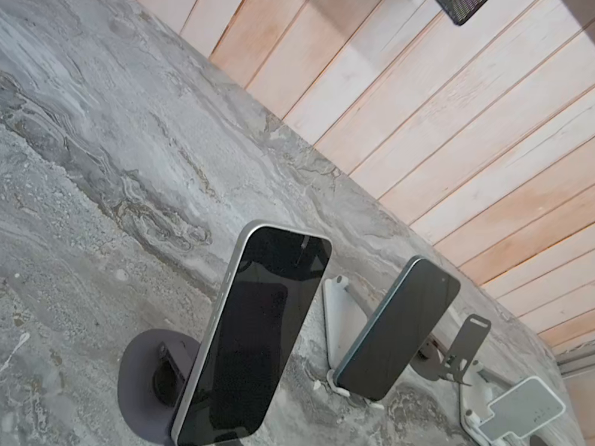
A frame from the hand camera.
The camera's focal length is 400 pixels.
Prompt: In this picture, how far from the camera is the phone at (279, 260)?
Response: 24 centimetres.

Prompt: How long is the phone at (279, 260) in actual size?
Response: 14 centimetres.

